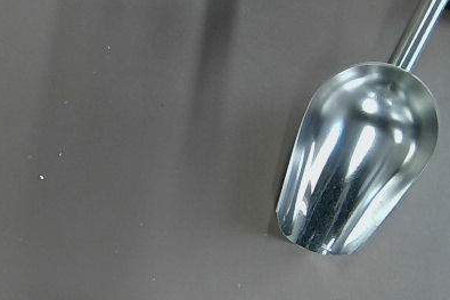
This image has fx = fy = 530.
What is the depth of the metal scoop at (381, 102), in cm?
39.3
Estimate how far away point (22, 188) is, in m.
0.417
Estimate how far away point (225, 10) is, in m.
0.436
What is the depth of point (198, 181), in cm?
41.9
